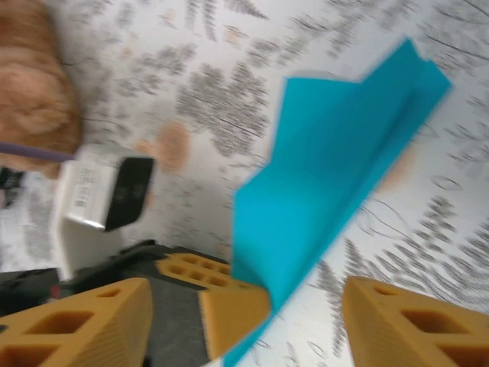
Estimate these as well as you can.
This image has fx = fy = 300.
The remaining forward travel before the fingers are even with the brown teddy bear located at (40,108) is 7.8 inches.
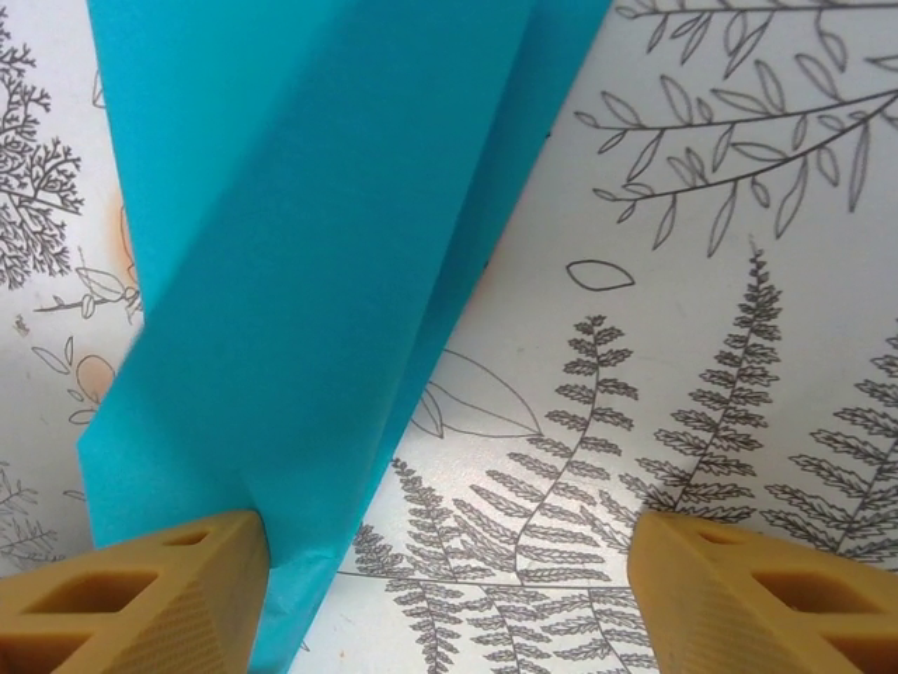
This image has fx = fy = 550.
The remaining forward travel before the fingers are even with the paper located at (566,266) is 0.3 inches.
